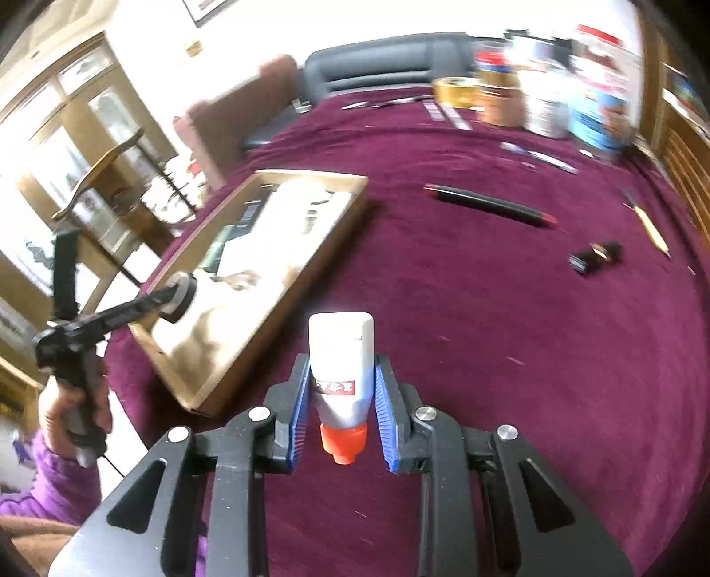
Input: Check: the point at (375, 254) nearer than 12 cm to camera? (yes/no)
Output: no
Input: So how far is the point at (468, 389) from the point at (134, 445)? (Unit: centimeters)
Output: ~36.2 cm
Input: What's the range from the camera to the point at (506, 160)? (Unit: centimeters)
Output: Close to 30.0 cm.
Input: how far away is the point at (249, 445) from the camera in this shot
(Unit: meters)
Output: It's roughly 0.062 m from the lens.
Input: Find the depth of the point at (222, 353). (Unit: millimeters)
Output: The camera is 258 mm from the point at (222, 353).
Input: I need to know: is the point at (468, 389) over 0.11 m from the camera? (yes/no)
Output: yes
